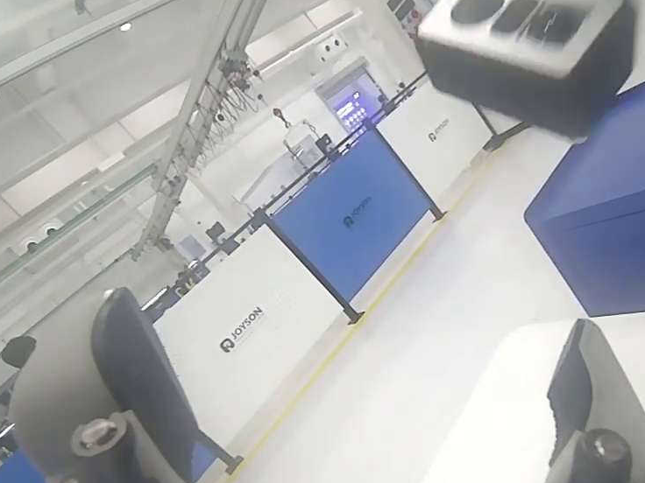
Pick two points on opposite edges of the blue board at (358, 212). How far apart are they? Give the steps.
Actual size ≈ 79.4 cm
Edges: (321, 173), (393, 249)
Size in the image = √((393 − 321)² + (249 − 173)²) = 105 px
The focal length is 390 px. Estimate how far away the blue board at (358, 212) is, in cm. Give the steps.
Depth = focal length × actual size / size in the image = 390 × 79.4 / 105 = 294.9 cm
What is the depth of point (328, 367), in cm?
288.0
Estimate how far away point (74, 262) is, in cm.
423.8
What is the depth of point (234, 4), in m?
3.44
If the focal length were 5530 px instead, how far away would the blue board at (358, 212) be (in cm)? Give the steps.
Depth = focal length × actual size / size in the image = 5530 × 79.4 / 105 = 4181.7 cm
